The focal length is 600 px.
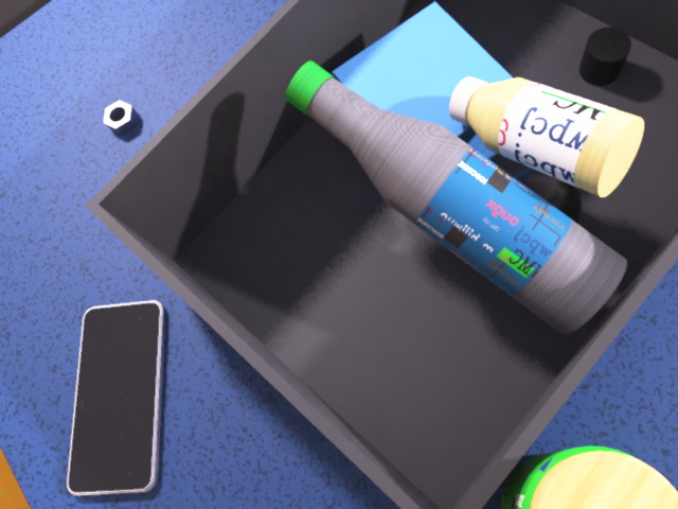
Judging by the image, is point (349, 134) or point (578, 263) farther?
point (349, 134)

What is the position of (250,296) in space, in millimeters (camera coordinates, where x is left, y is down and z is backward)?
(71, 33, -481)

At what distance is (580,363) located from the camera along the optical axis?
310mm

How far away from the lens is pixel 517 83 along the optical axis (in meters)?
0.371

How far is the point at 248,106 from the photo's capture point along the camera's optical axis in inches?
17.79

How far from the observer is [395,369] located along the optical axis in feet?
1.448

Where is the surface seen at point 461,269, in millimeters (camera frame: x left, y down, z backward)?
(-93, 12, -458)

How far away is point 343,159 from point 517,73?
6.40 inches

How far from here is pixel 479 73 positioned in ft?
1.415

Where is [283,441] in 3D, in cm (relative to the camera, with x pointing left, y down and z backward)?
(4.1, 13.7, -44.1)

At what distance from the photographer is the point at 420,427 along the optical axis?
42.5 centimetres

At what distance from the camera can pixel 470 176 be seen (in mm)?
355

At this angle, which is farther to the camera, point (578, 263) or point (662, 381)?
point (662, 381)

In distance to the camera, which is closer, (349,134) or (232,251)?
(349,134)

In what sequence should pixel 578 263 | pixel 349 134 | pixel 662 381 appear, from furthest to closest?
pixel 662 381 → pixel 349 134 → pixel 578 263

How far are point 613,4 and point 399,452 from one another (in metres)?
0.388

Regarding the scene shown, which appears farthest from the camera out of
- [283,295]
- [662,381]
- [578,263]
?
[283,295]

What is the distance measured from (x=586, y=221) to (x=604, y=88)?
118mm

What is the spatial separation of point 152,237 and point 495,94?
26.8 cm

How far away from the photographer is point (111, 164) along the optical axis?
0.551 m

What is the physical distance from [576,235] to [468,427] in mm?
155

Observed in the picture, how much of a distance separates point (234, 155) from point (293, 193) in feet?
0.196

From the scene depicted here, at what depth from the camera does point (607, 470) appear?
0.264 metres
